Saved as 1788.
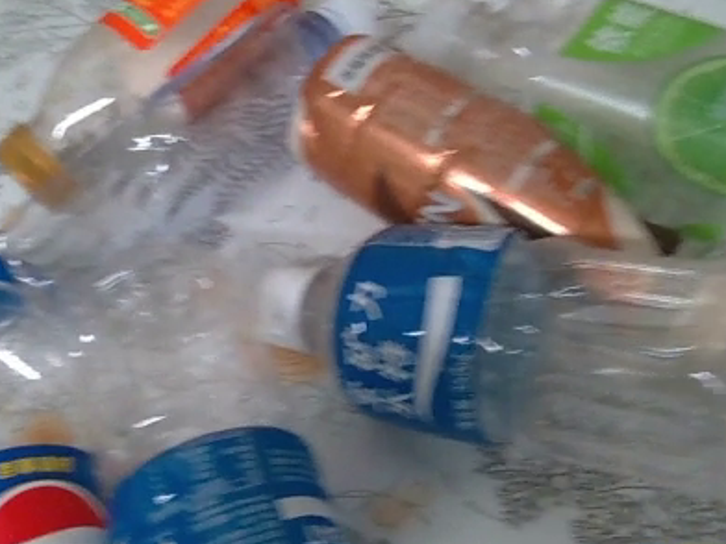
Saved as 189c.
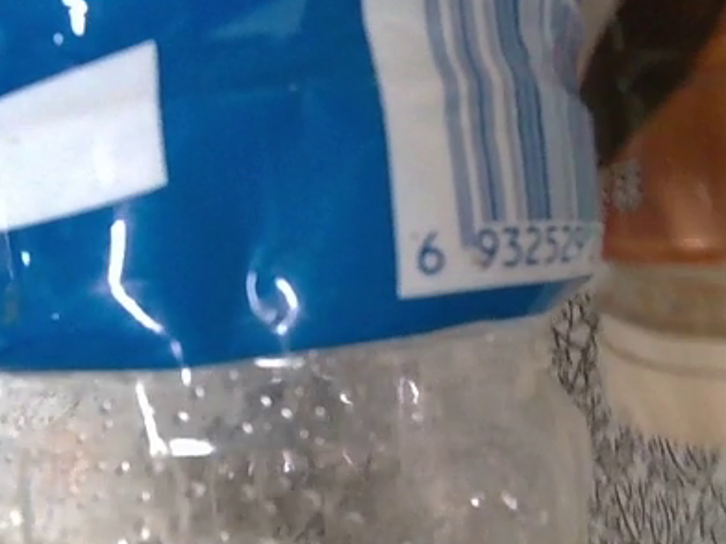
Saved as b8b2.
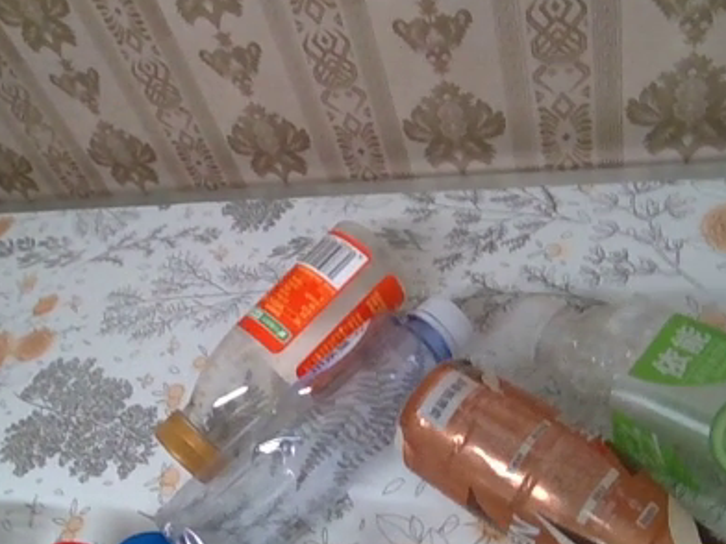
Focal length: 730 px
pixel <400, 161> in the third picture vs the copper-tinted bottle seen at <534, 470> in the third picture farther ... Pixel <400, 161> in the third picture.
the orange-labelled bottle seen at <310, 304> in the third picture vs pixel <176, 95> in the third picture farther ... Pixel <176, 95> in the third picture.
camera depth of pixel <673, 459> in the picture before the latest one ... 6 inches.
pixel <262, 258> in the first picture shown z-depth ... 12 inches.
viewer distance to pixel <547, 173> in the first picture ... 9 inches.
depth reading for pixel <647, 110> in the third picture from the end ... 10 inches.
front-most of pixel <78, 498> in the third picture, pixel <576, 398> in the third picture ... Pixel <576, 398> in the third picture.
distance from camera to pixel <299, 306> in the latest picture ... 15 inches.
